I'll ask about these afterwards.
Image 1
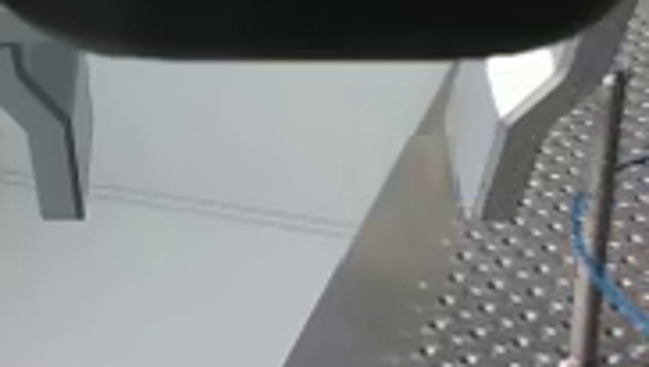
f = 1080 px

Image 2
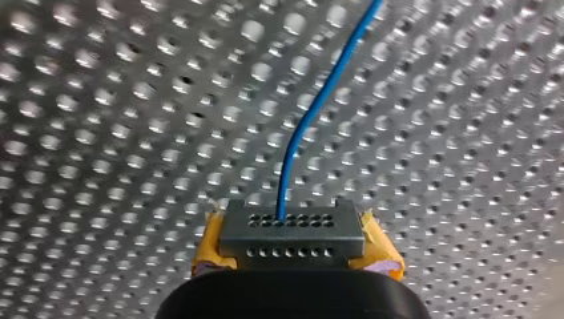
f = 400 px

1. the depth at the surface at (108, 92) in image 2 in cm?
~20 cm
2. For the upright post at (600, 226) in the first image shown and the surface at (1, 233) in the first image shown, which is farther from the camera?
the surface at (1, 233) in the first image shown
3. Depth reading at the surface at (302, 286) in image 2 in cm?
~8 cm
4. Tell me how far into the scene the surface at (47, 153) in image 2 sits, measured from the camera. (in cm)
~22 cm
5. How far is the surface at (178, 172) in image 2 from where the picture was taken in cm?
~23 cm
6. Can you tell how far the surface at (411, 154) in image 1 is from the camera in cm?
~69 cm
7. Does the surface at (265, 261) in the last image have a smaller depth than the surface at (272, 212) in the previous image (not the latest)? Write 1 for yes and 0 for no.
1
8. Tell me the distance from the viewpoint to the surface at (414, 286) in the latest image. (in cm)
~31 cm
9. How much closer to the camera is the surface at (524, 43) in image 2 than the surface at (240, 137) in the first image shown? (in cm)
155 cm
